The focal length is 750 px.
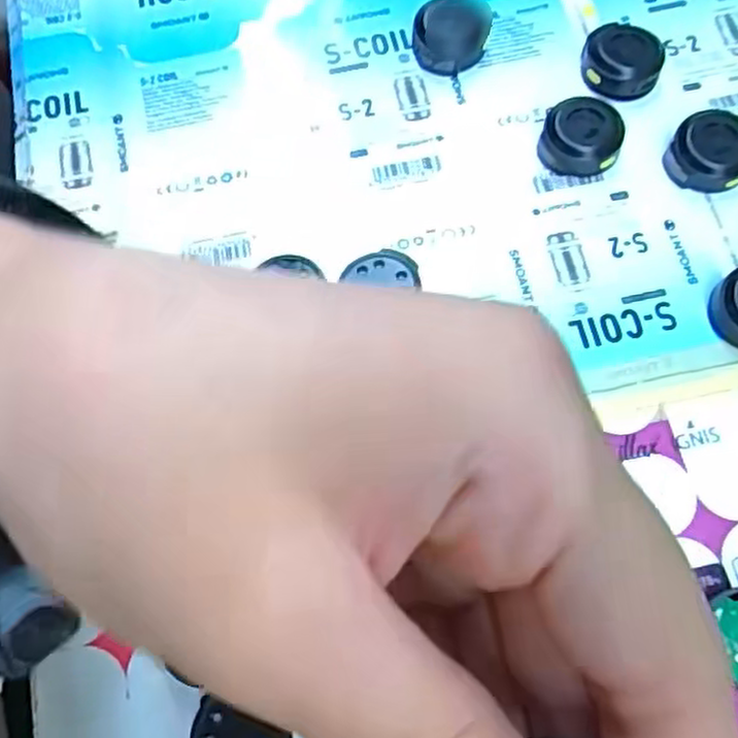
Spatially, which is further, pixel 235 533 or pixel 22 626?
pixel 22 626

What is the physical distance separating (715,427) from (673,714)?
19.1 cm

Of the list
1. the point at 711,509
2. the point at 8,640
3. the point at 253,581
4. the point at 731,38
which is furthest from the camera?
the point at 731,38

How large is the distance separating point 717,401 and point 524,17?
0.589 feet

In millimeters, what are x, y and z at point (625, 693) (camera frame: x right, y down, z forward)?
(28, 36, 82)

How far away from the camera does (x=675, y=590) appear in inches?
3.06

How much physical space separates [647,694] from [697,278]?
220 millimetres

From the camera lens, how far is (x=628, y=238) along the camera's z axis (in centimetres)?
27.8

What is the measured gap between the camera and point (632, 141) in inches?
11.21

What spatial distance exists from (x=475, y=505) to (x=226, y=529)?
0.087 ft

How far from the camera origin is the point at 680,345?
10.33 inches

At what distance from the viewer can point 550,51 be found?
306 mm

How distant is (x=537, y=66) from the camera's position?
0.305m

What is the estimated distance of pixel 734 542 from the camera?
0.238m

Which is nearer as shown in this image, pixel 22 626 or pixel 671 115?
pixel 22 626

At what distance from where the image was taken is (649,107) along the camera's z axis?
0.965ft

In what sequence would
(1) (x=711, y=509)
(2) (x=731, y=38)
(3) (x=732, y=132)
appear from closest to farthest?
1. (1) (x=711, y=509)
2. (3) (x=732, y=132)
3. (2) (x=731, y=38)

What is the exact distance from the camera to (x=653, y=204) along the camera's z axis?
281 millimetres

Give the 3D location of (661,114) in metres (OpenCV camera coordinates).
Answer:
(0.114, -0.099, 0.294)

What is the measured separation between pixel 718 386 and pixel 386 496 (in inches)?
8.23

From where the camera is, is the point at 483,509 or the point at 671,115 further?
the point at 671,115

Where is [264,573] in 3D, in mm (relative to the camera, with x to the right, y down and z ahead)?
(-11, 21, 76)
